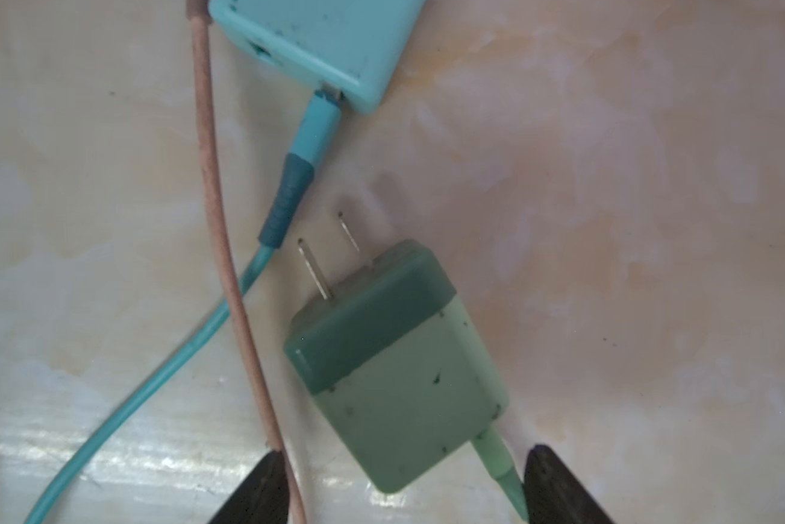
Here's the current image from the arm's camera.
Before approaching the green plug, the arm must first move 3 mm to the left and 23 mm up.
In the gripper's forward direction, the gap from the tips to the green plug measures 10 mm.
